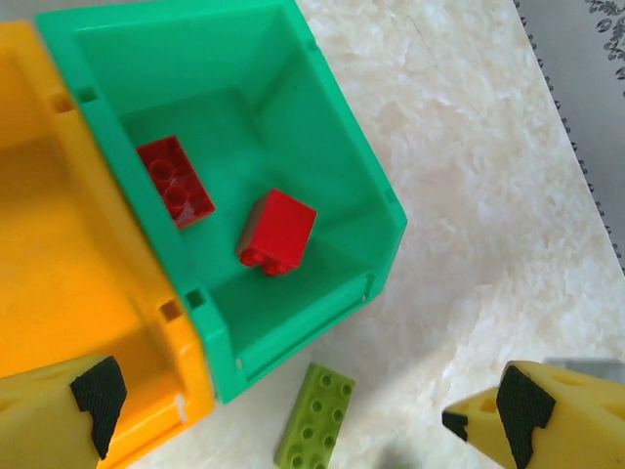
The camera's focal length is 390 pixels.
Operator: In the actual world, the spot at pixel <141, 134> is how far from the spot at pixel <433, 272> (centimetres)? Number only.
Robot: 23.7
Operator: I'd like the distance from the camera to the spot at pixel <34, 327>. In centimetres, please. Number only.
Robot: 18.8
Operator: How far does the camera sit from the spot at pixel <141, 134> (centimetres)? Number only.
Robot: 22.7
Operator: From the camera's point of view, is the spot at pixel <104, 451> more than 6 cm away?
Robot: yep
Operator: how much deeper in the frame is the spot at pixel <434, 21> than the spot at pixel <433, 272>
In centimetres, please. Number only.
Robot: 5.9
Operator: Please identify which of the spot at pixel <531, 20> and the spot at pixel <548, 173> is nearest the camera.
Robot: spot at pixel <548, 173>
